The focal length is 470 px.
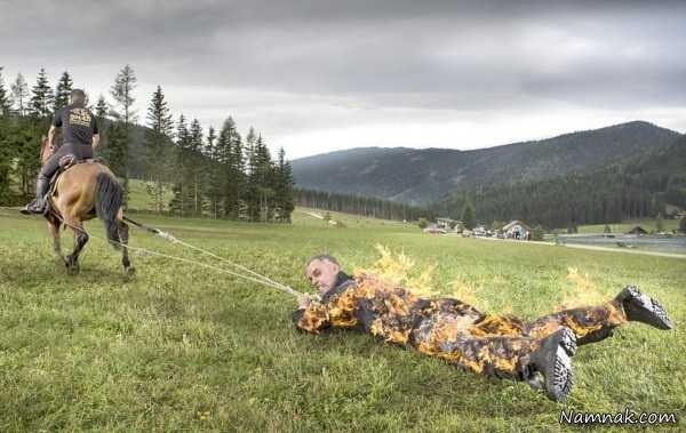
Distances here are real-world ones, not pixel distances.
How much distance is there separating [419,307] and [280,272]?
897 centimetres

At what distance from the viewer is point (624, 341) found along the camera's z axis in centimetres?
789

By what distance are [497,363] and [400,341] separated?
1.70 m

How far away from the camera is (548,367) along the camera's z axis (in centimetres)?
488

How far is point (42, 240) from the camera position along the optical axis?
2067 cm

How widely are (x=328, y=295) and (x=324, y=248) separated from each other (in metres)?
17.5

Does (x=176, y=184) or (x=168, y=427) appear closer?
(x=168, y=427)

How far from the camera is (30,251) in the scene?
655 inches

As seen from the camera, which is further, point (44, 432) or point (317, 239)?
point (317, 239)

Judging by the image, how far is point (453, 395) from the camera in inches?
221

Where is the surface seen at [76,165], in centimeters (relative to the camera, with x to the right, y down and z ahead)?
(-646, -124, 1142)

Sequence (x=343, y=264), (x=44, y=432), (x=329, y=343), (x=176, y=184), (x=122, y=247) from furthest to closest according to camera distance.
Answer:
(x=176, y=184) > (x=343, y=264) > (x=122, y=247) > (x=329, y=343) > (x=44, y=432)

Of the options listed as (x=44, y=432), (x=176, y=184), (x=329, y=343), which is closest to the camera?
(x=44, y=432)

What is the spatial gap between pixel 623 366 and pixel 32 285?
12481 millimetres

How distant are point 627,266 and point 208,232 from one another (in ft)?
100

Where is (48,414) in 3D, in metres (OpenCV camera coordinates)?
(-3.10, 2.08, 4.97)

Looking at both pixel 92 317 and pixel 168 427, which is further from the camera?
pixel 92 317

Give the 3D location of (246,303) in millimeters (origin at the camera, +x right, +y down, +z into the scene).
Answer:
(-2144, 1928, 10477)

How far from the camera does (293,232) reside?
4912cm

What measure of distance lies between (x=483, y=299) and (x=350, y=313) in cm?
489

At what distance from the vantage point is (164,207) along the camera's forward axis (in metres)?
79.4

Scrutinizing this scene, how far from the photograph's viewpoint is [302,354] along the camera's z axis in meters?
6.73

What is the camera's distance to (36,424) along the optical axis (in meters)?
4.75
